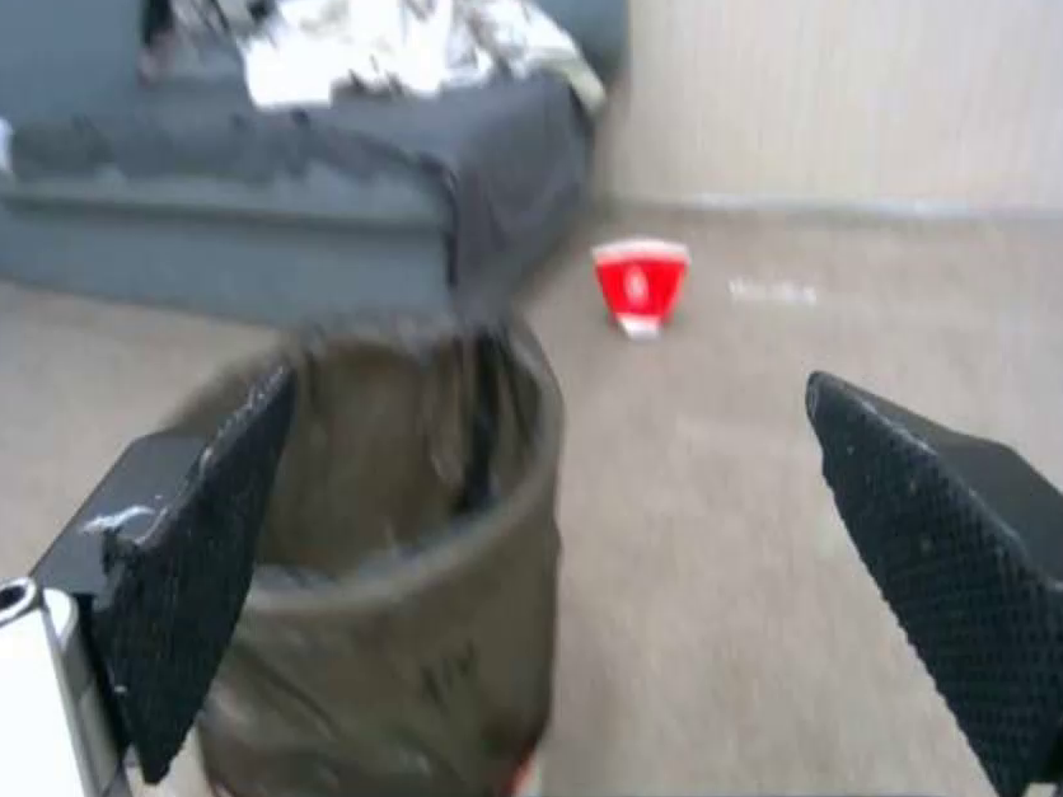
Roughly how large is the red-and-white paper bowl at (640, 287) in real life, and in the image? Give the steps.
True size ≈ 12.6 cm
Edge pixels: (600, 287), (679, 287)
Apparent size = 679 - 600 = 79 px
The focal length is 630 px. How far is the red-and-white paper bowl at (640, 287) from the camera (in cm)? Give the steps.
Distance from the camera = focal length * true size / apparent size = 630 * 12.6 / 79 = 100.5 cm
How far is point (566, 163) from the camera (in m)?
1.23
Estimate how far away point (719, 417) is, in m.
0.84
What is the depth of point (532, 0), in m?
1.33
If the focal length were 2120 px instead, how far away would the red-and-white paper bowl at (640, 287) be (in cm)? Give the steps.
Distance from the camera = focal length * true size / apparent size = 2120 * 12.6 / 79 = 338.1 cm
